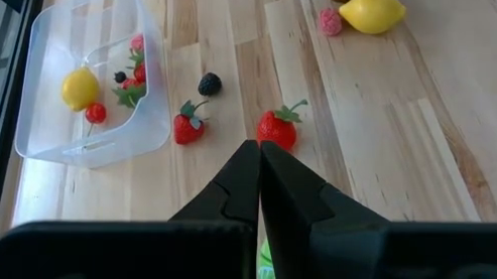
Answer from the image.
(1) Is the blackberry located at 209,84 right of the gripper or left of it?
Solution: left
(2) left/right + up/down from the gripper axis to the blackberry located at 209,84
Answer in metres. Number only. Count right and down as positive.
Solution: [-0.038, 0.047]
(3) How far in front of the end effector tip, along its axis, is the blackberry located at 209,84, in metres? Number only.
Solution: 0.238
